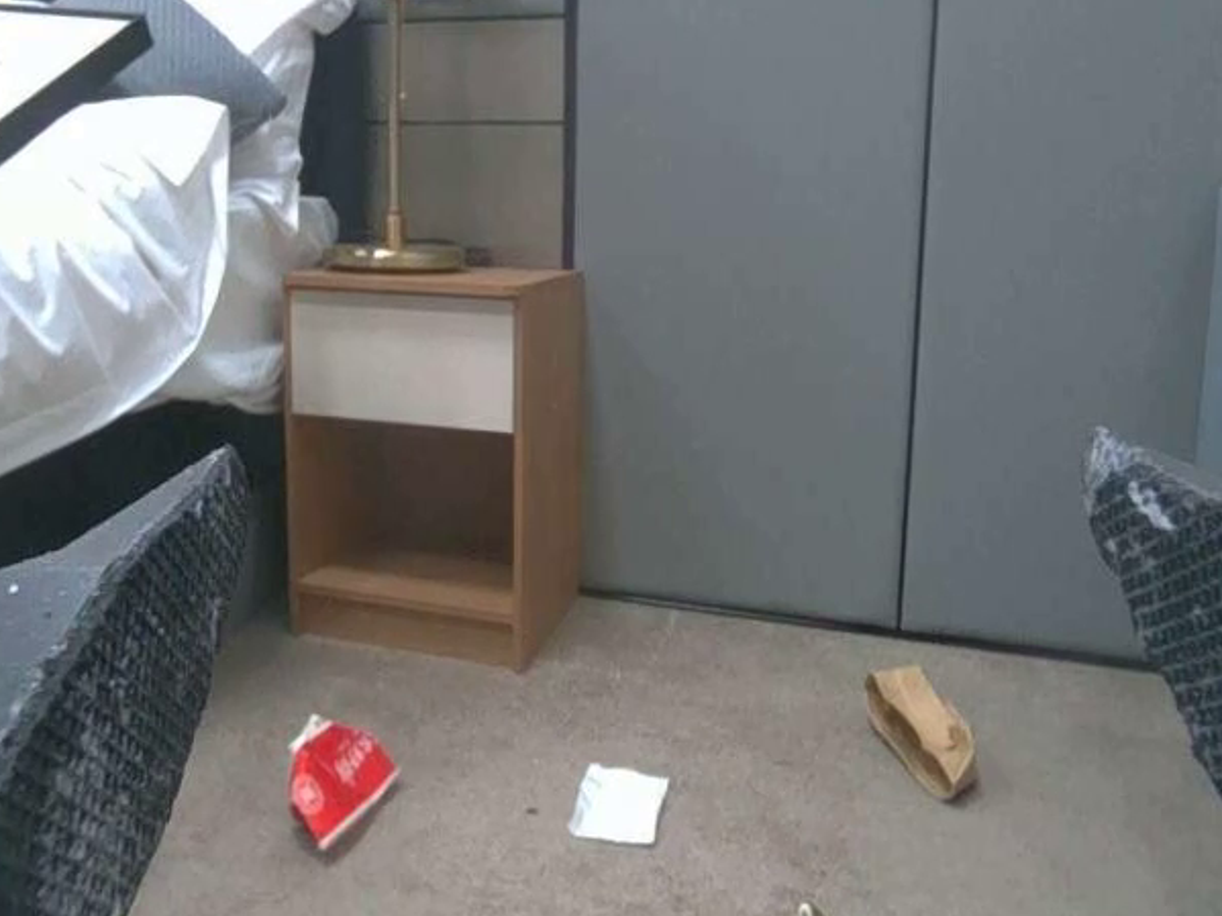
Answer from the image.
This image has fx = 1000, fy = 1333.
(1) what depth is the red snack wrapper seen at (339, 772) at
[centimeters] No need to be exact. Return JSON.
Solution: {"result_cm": 100}
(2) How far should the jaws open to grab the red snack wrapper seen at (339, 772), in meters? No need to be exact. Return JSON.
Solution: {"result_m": 0.11}
